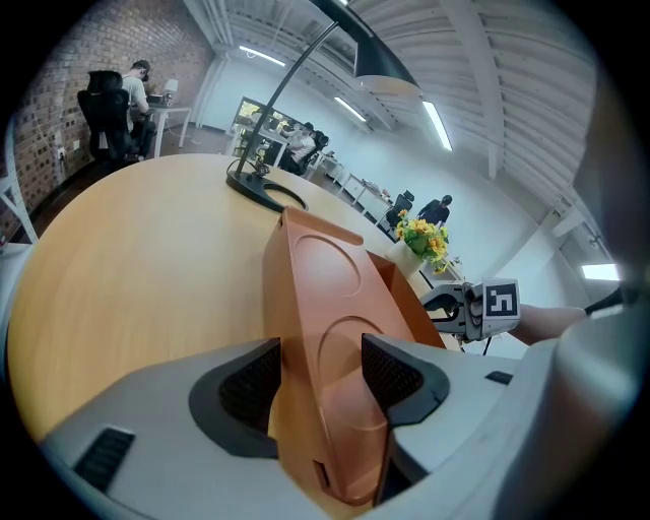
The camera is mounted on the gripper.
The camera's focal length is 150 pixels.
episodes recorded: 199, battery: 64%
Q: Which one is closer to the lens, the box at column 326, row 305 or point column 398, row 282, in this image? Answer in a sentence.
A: Between the box at column 326, row 305 and point column 398, row 282, the one closer to the camera is the box at column 326, row 305.
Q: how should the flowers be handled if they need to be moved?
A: hold them by the pot and keep it upright, so the petals and leaves don't get crushed.
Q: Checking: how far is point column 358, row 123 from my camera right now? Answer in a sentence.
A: From the lens, point column 358, row 123 is about 4151 mm away.
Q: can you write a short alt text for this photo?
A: a gripper reaches for a copper-colored object on a wooden table, with people working in a bright office behind it.
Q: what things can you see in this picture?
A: there's a round wooden table, a desk lamp, a copper-colored box-like object, yellow flowers, gripper jaws, office chairs and a few people.
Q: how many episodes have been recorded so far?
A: 199 episodes have been recorded so far.
